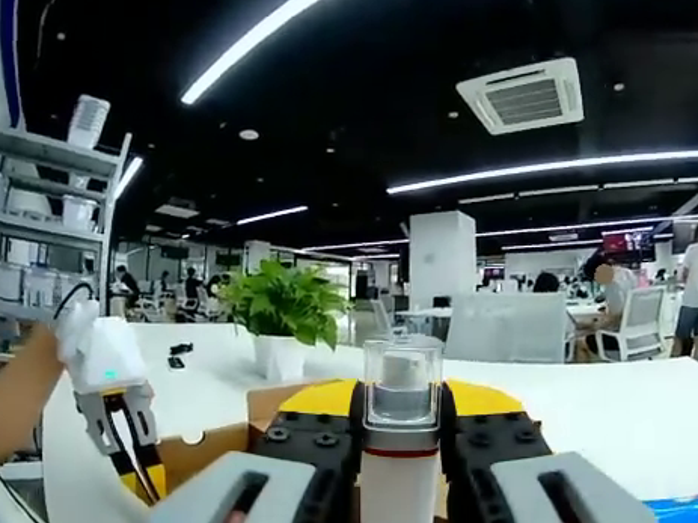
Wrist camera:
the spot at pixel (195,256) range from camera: 553.7 centimetres
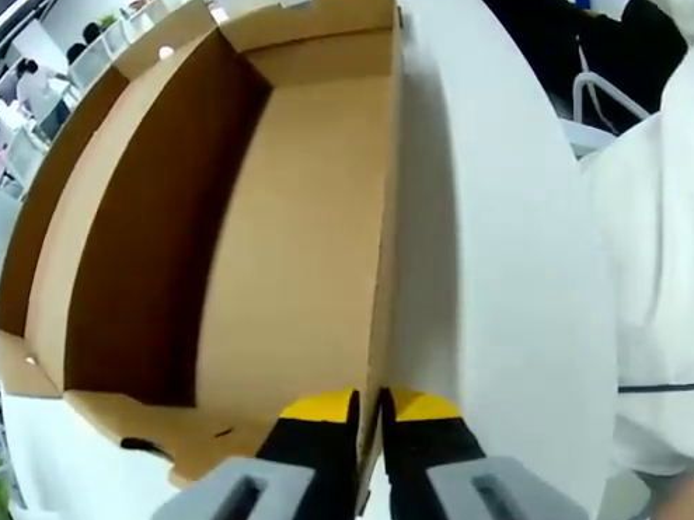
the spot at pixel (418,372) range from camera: 14.9 centimetres
